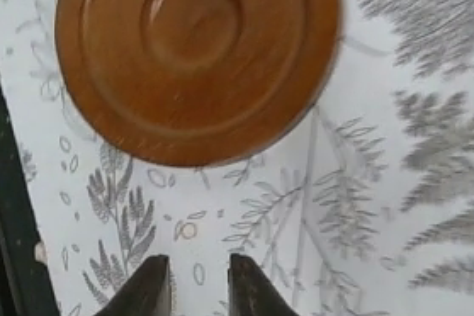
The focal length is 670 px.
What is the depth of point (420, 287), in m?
0.22
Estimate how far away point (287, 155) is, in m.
0.24
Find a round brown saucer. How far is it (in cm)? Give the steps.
Position in the image: (197, 7)
Edges: (56, 18), (338, 18)
Apparent span = 338 - 56 = 282 px
Physical span ~ 10.8 cm
Distance from the camera = focal length * physical span / apparent span = 670 * 10.8 / 282 = 25.7 cm
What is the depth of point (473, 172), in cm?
21.8
